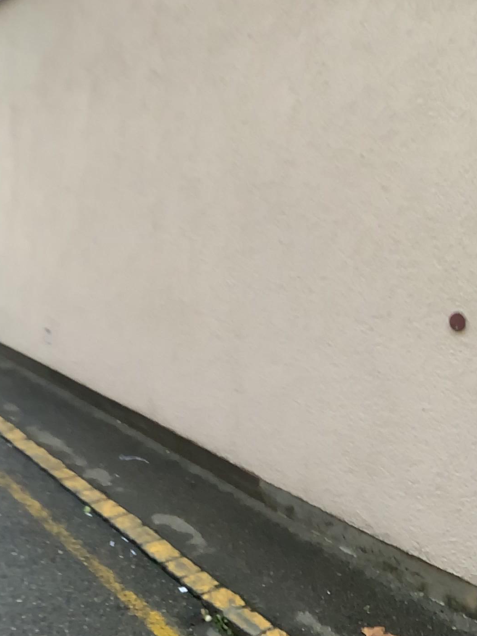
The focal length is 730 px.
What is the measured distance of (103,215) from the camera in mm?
4920

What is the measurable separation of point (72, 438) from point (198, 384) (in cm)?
100

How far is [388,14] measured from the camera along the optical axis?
119 inches

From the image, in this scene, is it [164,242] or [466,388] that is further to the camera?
[164,242]

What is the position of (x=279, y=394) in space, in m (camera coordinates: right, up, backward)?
(0.20, -0.38, -3.65)

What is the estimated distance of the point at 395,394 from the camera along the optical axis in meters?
3.07

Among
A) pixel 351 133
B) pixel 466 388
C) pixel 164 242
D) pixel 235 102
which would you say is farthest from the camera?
pixel 164 242

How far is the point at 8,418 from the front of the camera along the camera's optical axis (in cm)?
494

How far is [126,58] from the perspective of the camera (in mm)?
4666

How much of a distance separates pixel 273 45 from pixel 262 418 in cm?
189

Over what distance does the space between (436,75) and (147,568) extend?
232 centimetres

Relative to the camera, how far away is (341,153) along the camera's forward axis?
10.7 feet

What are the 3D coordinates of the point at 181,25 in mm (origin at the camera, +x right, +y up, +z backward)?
(-337, 1736, -4205)

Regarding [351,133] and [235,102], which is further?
[235,102]

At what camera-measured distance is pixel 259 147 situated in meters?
3.70

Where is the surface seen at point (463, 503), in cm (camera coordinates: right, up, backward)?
(84, -70, -283)

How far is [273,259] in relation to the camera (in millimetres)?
3654

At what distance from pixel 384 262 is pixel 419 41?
0.91 m

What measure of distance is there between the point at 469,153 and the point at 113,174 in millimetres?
2704

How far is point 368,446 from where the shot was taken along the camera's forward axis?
10.5 ft

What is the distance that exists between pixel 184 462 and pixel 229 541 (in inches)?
39.6

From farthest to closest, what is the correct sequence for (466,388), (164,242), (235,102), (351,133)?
(164,242), (235,102), (351,133), (466,388)

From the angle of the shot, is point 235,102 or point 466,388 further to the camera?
point 235,102
